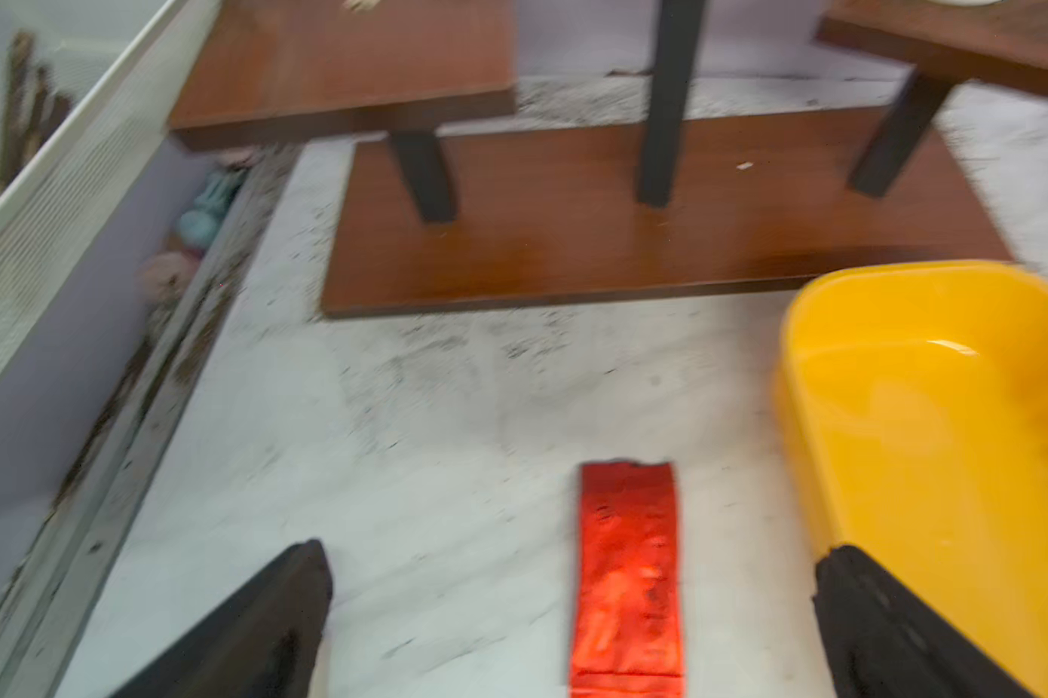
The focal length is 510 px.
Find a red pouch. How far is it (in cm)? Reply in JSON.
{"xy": [626, 583], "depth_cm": 25.2}
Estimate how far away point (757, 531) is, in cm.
27.5
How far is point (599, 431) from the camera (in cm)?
30.6
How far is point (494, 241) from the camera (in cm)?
36.1
